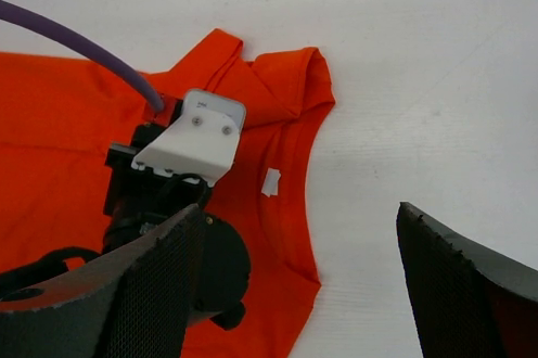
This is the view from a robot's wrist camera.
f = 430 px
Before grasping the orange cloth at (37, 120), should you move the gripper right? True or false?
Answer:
false
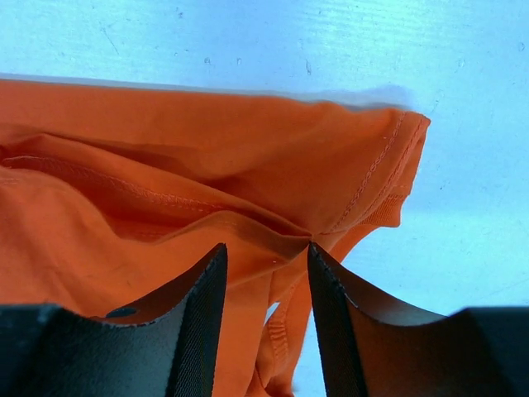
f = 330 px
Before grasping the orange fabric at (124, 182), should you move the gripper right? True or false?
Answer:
false
